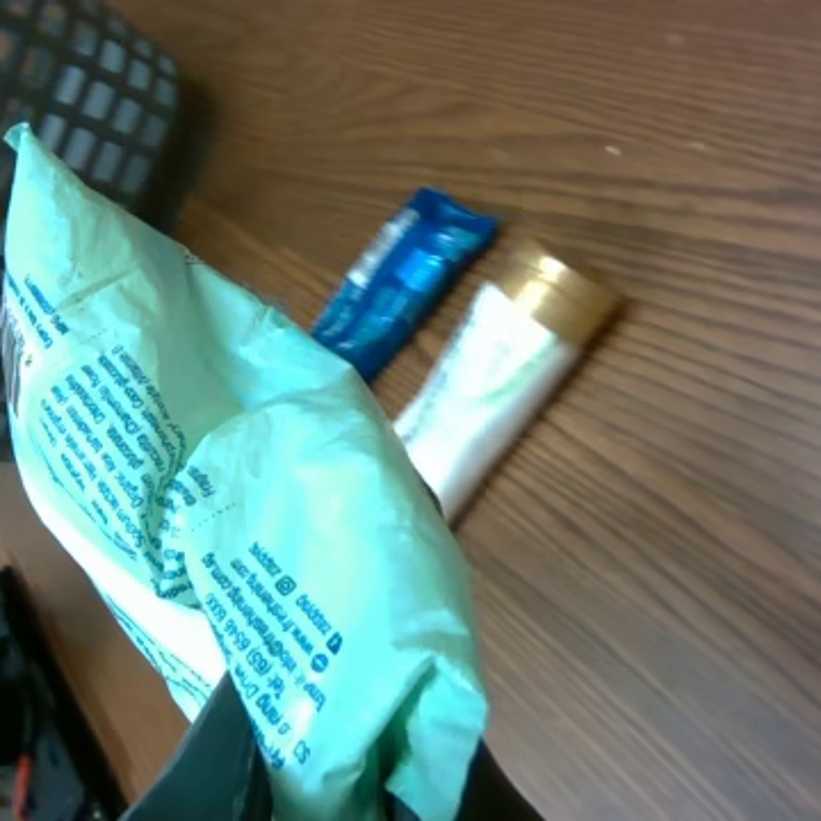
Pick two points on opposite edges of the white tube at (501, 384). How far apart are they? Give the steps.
Physical size ≈ 4.6 cm
Edges: (450, 345), (536, 410)
Size in the image = √((536 − 450)² + (410 − 345)²) = 108 px
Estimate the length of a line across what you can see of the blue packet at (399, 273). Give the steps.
Physical size ≈ 4.7 cm
Edges: (368, 248), (435, 304)
Size in the image = √((435 − 368)² + (304 − 248)²) = 87 px
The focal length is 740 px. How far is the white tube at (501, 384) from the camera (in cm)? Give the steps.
Distance = focal length × physical size / size in the image = 740 × 4.6 / 108 = 31.5 cm
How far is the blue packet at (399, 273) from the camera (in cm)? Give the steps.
Distance = focal length × physical size / size in the image = 740 × 4.7 / 87 = 40.0 cm
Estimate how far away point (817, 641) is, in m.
0.252
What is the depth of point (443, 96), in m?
0.416
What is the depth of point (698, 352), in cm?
29.6
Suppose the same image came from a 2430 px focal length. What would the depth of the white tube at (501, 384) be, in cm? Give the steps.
Distance = focal length × physical size / size in the image = 2430 × 4.6 / 108 = 103.5 cm
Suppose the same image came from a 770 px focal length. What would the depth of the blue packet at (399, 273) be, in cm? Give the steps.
Distance = focal length × physical size / size in the image = 770 × 4.7 / 87 = 41.6 cm
